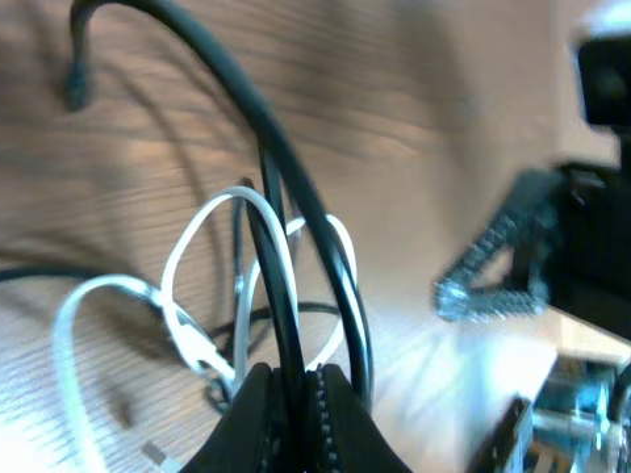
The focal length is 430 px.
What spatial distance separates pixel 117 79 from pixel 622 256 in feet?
0.701

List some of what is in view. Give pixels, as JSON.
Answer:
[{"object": "black cable", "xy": [280, 297]}, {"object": "white cable", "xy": [187, 333]}]

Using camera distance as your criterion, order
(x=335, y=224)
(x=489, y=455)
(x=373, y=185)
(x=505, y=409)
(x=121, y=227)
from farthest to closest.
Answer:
(x=505, y=409) > (x=489, y=455) > (x=373, y=185) > (x=335, y=224) > (x=121, y=227)

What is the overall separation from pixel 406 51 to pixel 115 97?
27.9 centimetres

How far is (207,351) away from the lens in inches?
8.20

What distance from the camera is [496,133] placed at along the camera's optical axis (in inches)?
22.73

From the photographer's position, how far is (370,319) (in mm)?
329

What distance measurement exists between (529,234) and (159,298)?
0.521 ft

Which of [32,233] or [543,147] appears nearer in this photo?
[32,233]

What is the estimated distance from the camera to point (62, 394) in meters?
0.156

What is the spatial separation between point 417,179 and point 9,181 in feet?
1.045

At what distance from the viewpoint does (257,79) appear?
233mm

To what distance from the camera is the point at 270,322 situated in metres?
0.241

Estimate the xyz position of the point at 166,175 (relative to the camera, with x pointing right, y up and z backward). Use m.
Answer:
(-0.067, 0.028, -0.190)

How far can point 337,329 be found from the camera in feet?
0.923

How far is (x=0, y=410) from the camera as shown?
140 millimetres

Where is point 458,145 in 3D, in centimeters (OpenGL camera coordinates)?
(15.4, 9.9, -46.7)

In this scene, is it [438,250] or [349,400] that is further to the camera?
[438,250]
